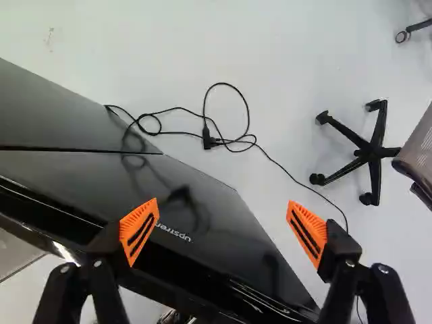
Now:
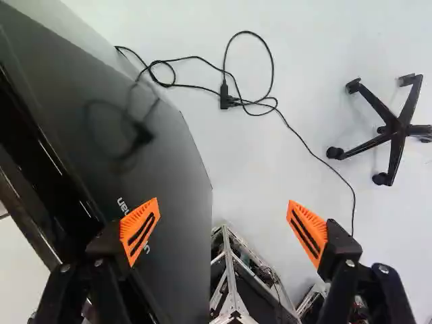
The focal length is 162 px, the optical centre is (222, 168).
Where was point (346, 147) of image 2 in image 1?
[326, 173]
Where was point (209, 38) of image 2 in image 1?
[189, 91]
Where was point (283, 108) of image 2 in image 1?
[262, 143]
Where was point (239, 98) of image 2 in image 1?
[220, 138]
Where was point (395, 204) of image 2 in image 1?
[388, 221]
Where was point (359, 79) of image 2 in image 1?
[327, 112]
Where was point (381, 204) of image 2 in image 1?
[374, 223]
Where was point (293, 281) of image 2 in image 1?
hidden
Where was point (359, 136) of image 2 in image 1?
[338, 161]
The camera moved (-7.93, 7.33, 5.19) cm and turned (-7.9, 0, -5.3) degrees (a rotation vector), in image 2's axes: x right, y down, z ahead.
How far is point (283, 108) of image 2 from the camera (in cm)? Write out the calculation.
Match in image 1: (262, 143)
Lens distortion: small
With the camera's turn undone = (262, 143) rotated by (7.9, 0, 5.3) degrees = (266, 123)
Disparity in x = 266 - 283 = -17 px
Pixels from centre = 266 - 222 = 44 px
Depth = (focal length * move right - pixels from centre * move ahead) / disparity = (162 * (-7.93) - 44 * 5.19) / (-17) = (-1284.66 - 228.36) / (-17) = -1513.02 / (-17) = 89.0 cm
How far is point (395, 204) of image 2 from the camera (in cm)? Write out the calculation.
Match in image 1: (388, 221)
Lens distortion: too large to triangulate
Depth by eye ≈ 107.9 cm
